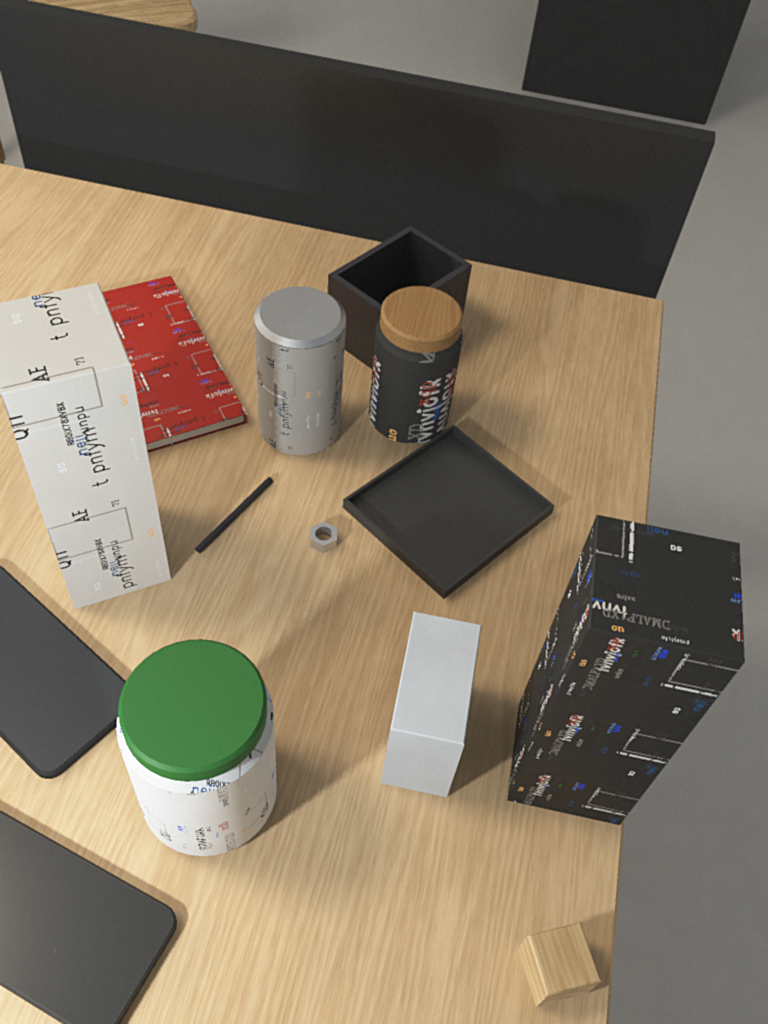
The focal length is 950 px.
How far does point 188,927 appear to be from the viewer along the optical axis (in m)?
0.539

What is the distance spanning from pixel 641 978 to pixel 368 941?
835 millimetres

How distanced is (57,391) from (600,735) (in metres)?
0.342

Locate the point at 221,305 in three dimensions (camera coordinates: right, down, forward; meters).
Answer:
(-0.147, -0.187, 0.862)

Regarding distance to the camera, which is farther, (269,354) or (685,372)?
(685,372)

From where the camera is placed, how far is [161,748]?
474 mm

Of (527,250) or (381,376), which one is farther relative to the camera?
(527,250)

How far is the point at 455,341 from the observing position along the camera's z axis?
27.69 inches

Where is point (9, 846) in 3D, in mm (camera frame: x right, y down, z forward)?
(-217, 193, 551)

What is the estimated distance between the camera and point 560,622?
1.715ft

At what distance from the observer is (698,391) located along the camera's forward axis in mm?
1892

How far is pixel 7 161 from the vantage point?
2191 millimetres

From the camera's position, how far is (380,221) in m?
1.047

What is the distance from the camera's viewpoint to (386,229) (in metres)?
1.053

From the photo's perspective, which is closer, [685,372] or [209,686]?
[209,686]

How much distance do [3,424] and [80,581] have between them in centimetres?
19.4

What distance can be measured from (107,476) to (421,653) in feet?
0.708
